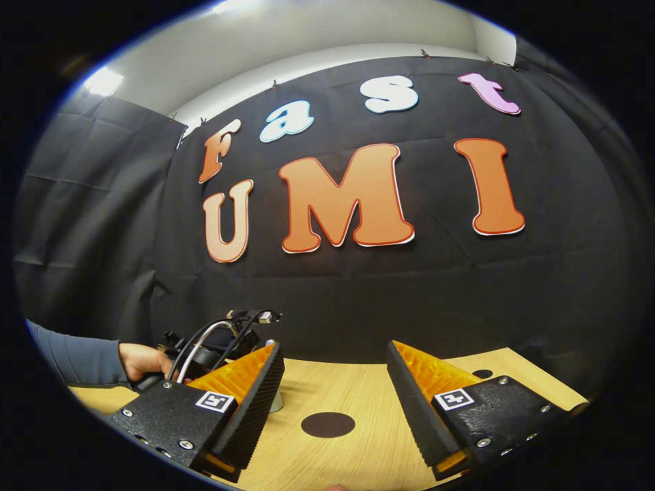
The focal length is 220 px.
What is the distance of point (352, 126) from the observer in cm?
57.9

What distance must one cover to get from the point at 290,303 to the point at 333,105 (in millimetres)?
767

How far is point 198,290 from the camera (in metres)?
0.80

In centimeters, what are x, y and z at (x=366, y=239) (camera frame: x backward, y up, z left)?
(-52.7, 1.6, -9.4)

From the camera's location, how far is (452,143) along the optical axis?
1.471 ft

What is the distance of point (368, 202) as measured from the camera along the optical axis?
52.8 cm

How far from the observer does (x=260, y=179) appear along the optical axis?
2.278 feet

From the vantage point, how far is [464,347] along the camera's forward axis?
0.42 metres

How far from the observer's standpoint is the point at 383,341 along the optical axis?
1.642ft

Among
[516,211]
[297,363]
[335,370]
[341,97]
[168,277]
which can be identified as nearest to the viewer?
[516,211]

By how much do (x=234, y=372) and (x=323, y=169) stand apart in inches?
23.39

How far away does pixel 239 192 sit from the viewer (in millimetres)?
729

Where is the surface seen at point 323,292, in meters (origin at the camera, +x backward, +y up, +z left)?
(-0.573, -0.144, 0.012)

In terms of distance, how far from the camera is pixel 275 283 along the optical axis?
635 millimetres

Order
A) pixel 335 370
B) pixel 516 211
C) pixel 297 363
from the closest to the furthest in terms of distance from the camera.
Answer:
pixel 516 211, pixel 335 370, pixel 297 363

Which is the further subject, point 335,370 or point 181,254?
point 181,254

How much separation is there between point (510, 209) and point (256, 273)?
751mm

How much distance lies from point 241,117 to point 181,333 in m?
1.21

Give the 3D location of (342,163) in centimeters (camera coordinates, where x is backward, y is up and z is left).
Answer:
(-57.0, 26.1, -4.2)

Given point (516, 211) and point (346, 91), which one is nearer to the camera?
point (516, 211)

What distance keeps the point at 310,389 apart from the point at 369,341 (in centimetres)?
21.0

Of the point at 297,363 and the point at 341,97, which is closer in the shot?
the point at 297,363

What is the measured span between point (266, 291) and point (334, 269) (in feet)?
0.80
